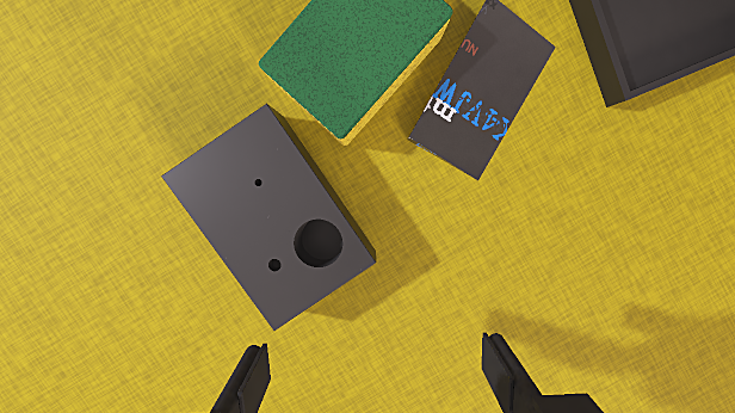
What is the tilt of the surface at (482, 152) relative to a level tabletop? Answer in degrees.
12°
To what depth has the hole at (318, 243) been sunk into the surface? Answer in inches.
0.9 in
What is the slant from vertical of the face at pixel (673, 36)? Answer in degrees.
90°
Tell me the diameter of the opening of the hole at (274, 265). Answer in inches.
0.3 in
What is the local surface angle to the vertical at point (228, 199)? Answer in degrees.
90°
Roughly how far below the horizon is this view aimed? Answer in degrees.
87°
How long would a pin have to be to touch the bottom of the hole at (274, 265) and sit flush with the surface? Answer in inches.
0.3 in
